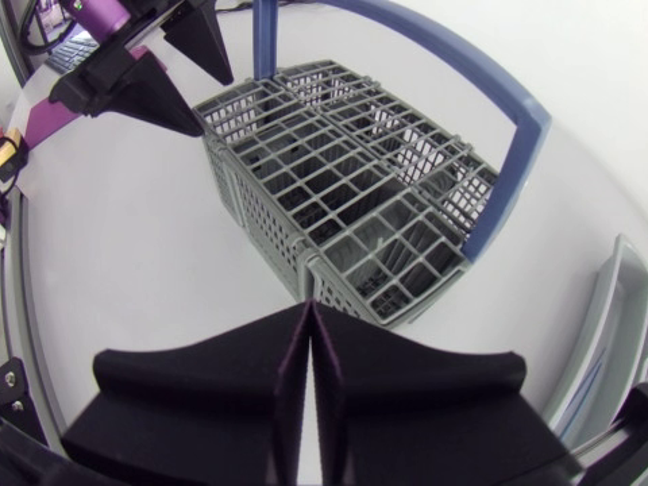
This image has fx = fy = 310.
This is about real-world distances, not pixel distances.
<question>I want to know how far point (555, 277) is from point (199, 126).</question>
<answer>39.4 cm</answer>
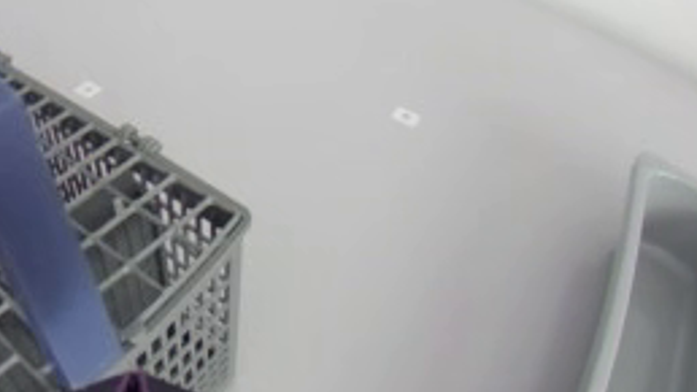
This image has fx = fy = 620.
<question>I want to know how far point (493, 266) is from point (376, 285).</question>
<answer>7.4 cm</answer>
